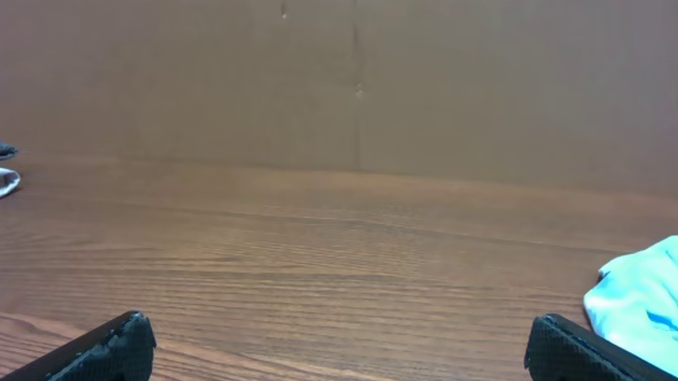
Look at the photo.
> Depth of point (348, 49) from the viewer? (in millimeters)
553 mm
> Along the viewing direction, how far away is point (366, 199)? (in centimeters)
55.3 cm
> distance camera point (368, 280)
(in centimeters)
40.1 cm
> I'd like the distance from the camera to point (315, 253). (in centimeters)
44.4 cm
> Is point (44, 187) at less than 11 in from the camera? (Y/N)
N
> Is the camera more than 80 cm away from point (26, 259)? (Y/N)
N
